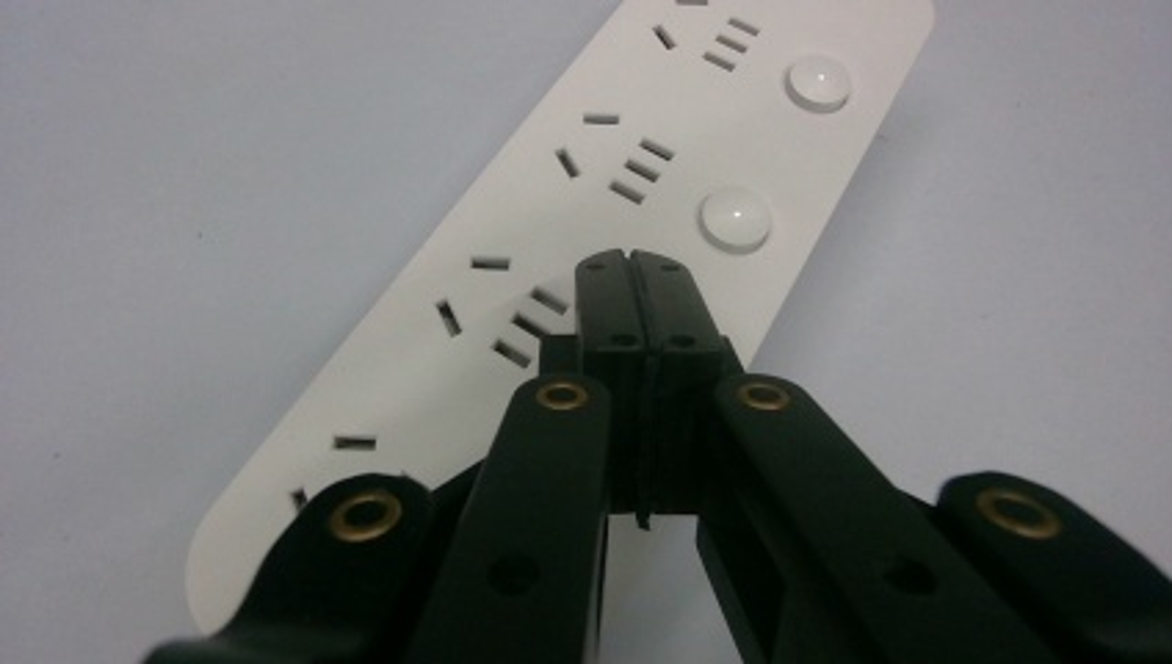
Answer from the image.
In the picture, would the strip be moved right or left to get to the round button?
right
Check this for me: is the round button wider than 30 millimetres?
No.
